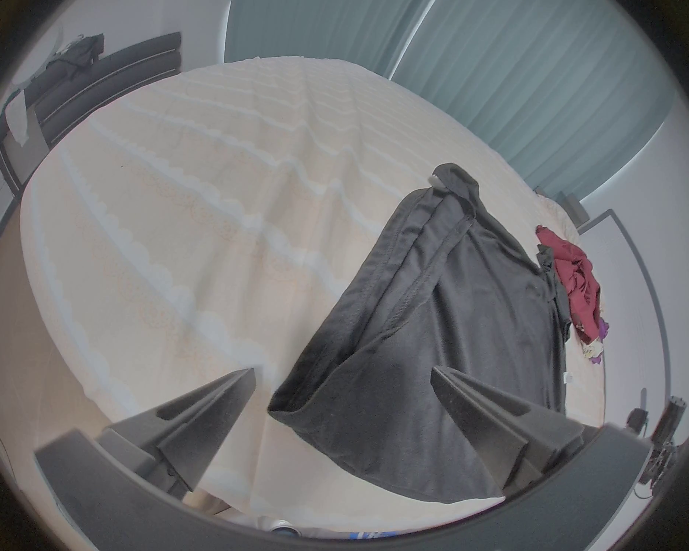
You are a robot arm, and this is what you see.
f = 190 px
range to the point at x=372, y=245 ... 165 mm
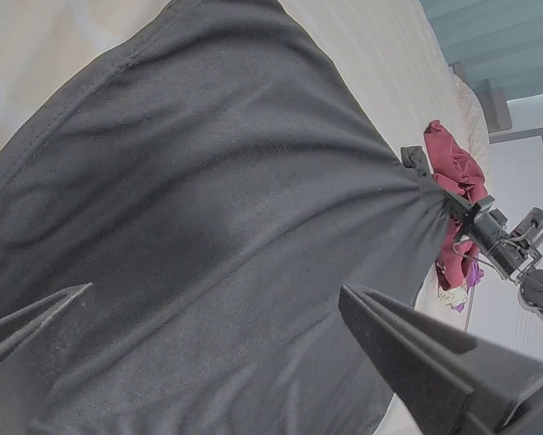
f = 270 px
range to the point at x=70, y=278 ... 116 mm
